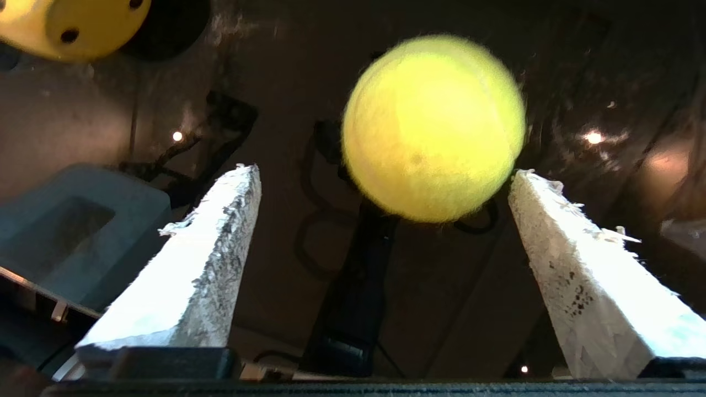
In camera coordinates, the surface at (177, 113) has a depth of 18.0 centimetres.
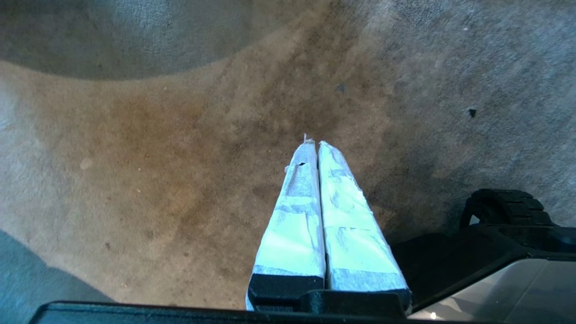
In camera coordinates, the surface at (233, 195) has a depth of 57.0 centimetres.
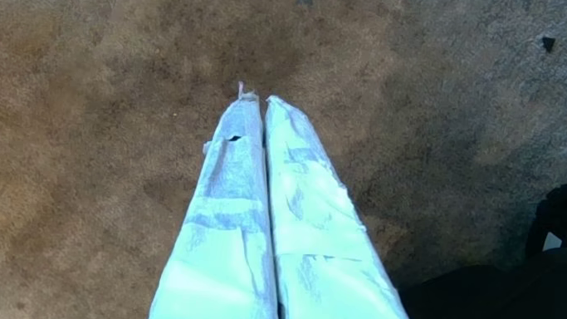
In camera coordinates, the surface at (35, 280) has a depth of 57.3 centimetres.
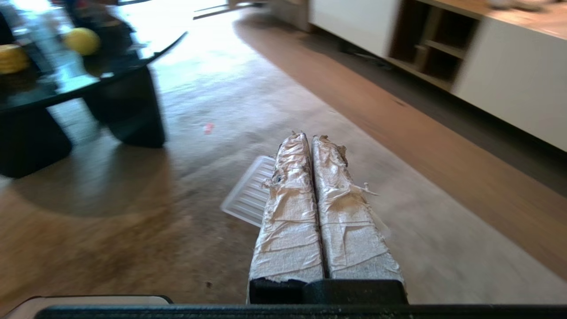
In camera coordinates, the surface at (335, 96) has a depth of 137.9 centimetres.
